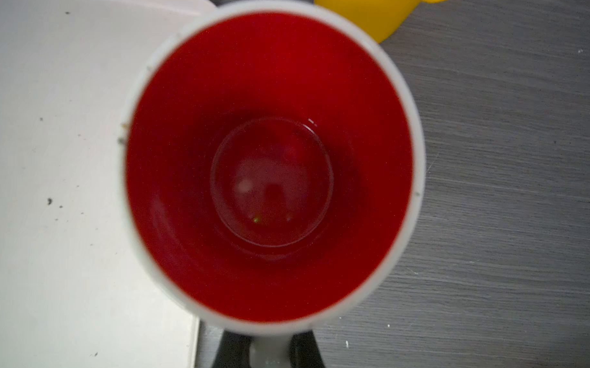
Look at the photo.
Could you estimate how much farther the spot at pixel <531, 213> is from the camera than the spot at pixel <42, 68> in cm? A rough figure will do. 6 centimeters.
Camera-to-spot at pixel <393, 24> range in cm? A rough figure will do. Roughly 17 centimeters from the viewpoint.
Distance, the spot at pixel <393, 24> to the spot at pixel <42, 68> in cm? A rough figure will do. I'd say 28 centimeters.
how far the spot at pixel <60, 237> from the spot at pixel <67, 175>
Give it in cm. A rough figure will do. It's about 5 centimeters.
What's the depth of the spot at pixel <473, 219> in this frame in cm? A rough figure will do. Somewhere near 22 centimeters.
